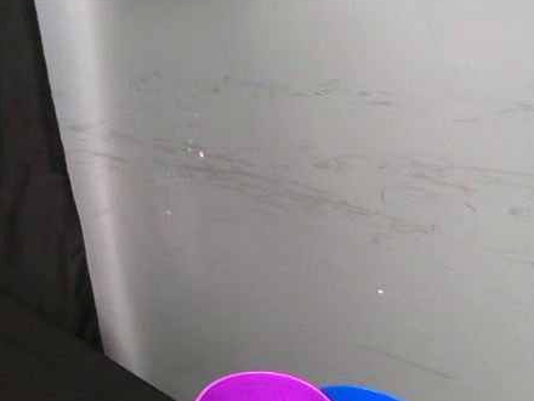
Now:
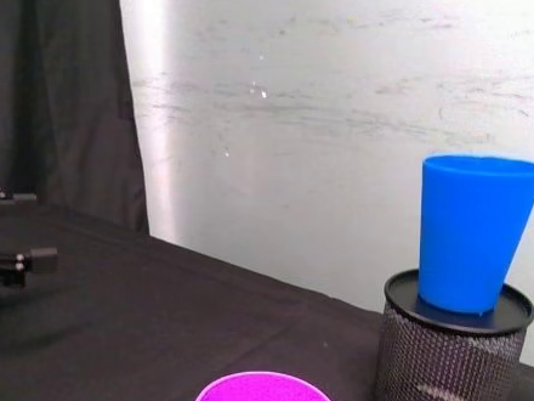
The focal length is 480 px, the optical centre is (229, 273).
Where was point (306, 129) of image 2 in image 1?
[245, 196]
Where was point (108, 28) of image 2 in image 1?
[33, 79]
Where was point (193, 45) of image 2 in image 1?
[128, 95]
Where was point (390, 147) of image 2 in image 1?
[331, 226]
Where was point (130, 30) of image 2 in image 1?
[66, 73]
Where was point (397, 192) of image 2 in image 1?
[341, 274]
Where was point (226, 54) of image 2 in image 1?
[161, 107]
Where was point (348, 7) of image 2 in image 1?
[283, 72]
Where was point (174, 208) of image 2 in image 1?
[120, 260]
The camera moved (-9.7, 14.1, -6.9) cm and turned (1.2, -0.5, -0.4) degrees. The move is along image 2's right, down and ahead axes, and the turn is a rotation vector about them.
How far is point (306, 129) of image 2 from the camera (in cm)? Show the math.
Match in image 1: (245, 196)
Lens distortion: small
Without the rotation = (245, 196) rotated by (-1.2, 0.5, 0.4) degrees = (250, 206)
Disparity in y = 206 − 129 = 77 px
Pixels from centre = 206 − 273 = -67 px
Depth = (focal length × move down − pixels from centre × move ahead) / disparity = (480 × 14.1 − (-67) × (-6.9)) / 77 = (6768 − 462.3) / 77 = 6305.7 / 77 = 81.9 cm
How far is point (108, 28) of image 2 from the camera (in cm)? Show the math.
Match in image 1: (33, 79)
Lens distortion: small
Without the rotation = (33, 79) rotated by (-1.2, 0.5, 0.4) degrees = (41, 90)
Disparity in x = 41 − 108 = -67 px
Pixels from centre = 41 − 229 = -188 px
Depth = (focal length × move right − pixels from centre × move ahead) / disparity = (480 × (-9.7) − (-188) × (-6.9)) / (-67) = (-4656 − 1297.2) / (-67) = -5953.2 / (-67) = 88.9 cm
